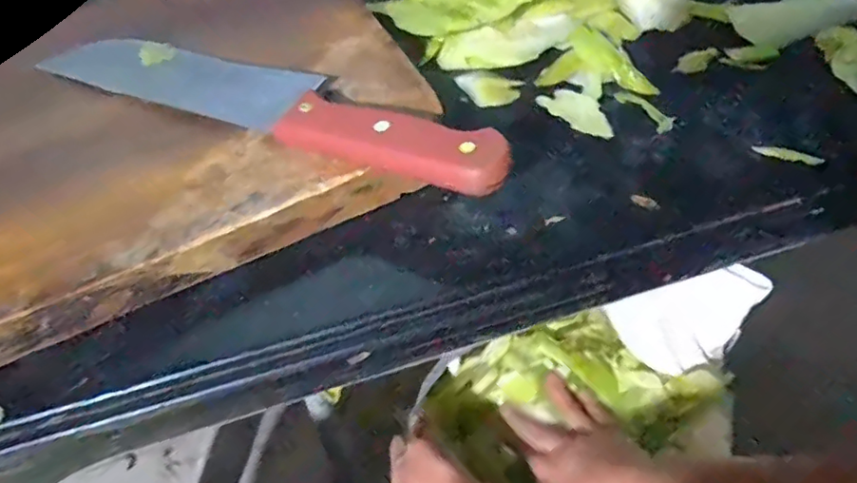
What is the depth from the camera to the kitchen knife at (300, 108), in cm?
29.2
